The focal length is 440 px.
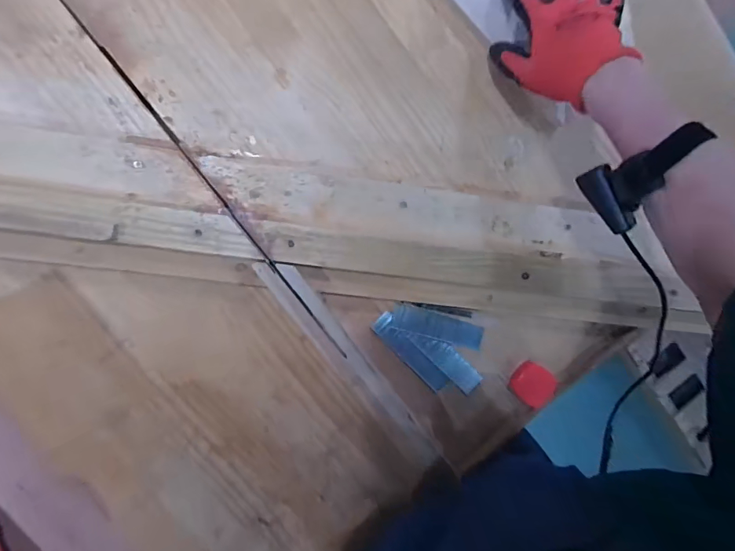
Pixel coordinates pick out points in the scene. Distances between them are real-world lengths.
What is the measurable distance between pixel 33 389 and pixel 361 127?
44.9 cm

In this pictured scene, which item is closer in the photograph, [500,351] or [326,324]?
[326,324]

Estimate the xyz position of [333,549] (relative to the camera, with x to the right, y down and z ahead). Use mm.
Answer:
(-42, 335, 534)

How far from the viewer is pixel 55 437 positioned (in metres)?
0.46

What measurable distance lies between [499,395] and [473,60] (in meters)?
0.40

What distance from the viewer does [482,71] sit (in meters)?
0.50

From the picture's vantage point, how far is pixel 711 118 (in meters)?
0.57

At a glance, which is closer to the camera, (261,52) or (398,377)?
(261,52)

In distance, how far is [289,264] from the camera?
0.46m

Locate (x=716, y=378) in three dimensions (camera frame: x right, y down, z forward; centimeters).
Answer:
(24.2, 7.2, 30.3)

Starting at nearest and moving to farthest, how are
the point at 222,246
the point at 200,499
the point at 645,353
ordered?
1. the point at 222,246
2. the point at 200,499
3. the point at 645,353

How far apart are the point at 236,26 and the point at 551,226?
41.5 cm

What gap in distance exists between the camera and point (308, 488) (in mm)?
520

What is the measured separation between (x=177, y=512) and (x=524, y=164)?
0.57 metres

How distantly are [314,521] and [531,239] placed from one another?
426mm

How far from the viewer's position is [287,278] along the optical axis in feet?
1.50

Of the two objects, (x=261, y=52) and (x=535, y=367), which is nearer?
(x=261, y=52)

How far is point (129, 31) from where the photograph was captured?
45.7cm

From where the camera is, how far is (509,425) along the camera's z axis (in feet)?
1.76

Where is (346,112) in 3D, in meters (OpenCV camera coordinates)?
(-0.023, -0.182, 0.488)

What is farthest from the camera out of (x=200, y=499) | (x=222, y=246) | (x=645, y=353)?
(x=645, y=353)

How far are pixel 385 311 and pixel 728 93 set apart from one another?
0.51 metres

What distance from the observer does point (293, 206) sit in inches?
18.37
